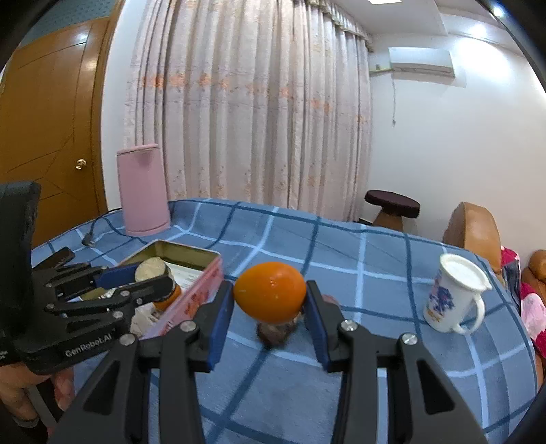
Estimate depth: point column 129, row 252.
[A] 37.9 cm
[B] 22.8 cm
A
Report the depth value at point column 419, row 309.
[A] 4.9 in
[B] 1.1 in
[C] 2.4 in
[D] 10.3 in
D
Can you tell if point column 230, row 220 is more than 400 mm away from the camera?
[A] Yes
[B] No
A
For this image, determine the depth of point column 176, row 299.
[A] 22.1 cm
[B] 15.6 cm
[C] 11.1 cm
A
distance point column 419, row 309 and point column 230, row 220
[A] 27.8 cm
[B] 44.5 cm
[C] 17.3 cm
B
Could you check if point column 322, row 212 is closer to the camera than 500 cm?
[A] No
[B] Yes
B
